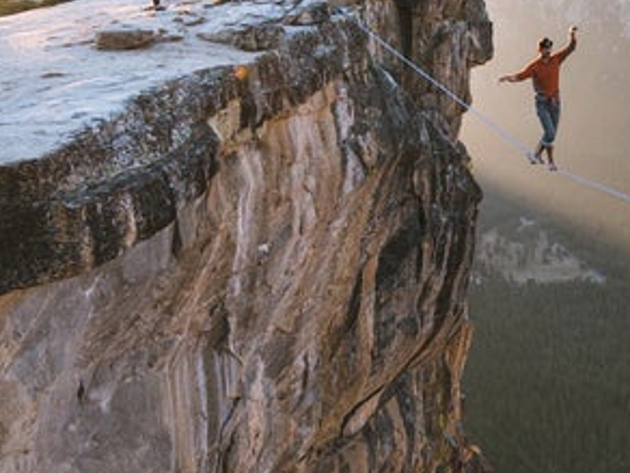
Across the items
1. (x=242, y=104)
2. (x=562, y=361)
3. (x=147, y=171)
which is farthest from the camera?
(x=562, y=361)

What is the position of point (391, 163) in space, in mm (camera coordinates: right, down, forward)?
(1752, -1656, 19764)

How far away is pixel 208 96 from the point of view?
13766mm

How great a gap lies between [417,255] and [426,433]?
7.59m

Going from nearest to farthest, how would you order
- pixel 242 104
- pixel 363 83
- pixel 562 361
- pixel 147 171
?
pixel 147 171
pixel 242 104
pixel 363 83
pixel 562 361

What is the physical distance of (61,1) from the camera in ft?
73.4

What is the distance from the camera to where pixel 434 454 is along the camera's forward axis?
28.9 meters

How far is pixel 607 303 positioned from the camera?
7270cm

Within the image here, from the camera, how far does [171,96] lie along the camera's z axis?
13224mm

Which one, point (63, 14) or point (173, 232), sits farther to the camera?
point (63, 14)

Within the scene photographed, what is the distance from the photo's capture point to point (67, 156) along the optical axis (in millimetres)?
11628

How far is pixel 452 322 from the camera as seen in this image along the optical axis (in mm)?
25519

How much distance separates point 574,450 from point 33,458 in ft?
144

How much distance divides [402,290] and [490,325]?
49.6 m

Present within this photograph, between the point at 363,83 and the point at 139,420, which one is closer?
the point at 139,420

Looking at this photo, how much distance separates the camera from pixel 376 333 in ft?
69.1

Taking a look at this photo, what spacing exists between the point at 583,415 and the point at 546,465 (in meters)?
5.27

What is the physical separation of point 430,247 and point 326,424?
192 inches

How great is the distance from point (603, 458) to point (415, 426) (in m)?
29.6

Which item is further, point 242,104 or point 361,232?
point 361,232

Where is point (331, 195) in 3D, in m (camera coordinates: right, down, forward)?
(0.37, -0.83, 17.86)

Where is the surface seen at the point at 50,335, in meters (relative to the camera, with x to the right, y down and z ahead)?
(-3.36, 1.26, 12.55)

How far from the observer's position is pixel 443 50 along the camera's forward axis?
2802 centimetres
